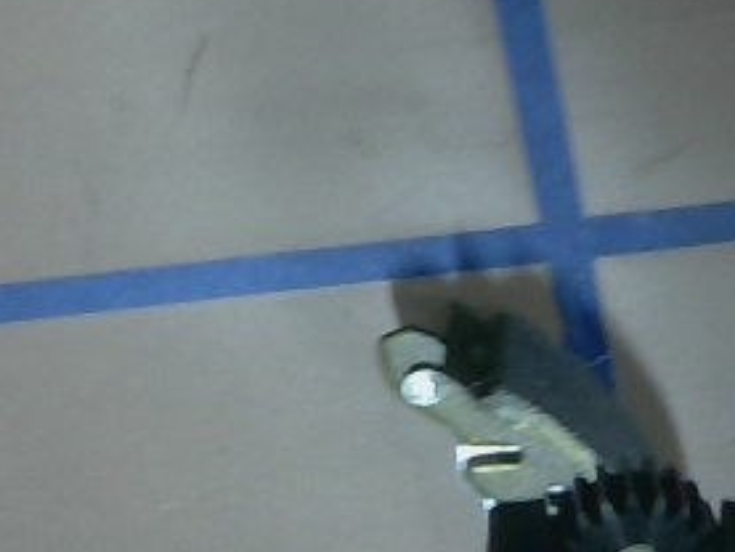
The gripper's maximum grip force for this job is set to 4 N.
Along the viewing direction, how far away is the spot at pixel (x=563, y=88) in inches? A rough figure will do.
Answer: It's 10 inches away.
Depth reading at the spot at (x=505, y=410) in inches? A rough figure will do.
Answer: It's about 10 inches away.
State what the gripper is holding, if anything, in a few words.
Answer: Nothing visible
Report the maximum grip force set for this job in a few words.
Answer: 4 N
Tell me if the spot at pixel (x=667, y=436) is nearer to the camera than 28 inches. Reply YES or NO.
Answer: YES
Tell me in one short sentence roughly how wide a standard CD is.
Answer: A standard CD is about 12 centimetres across.
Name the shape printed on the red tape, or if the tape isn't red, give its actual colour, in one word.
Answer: Blue
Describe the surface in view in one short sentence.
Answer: It is a flat, pale greyish-beige surface with strips of tape crossing it.
